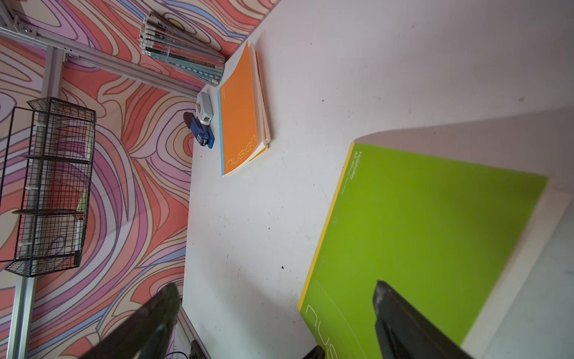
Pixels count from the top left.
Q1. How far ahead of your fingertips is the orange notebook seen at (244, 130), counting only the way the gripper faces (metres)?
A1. 0.327

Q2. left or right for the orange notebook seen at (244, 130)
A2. left

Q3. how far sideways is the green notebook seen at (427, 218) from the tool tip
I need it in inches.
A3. right 4.8

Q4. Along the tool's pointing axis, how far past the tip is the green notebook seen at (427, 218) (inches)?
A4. 2.9

